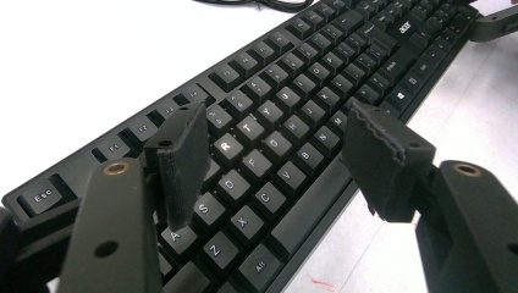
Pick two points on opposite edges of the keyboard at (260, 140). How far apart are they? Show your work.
Actual size: about 13.0 cm
Edges: (214, 66), (320, 236)
Size in pixels = sqrt((320 - 214)^2 + (236 - 66)^2) = 200 px
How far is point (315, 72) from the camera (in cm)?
19.7
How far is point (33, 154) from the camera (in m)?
0.155
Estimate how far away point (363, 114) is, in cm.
10.0
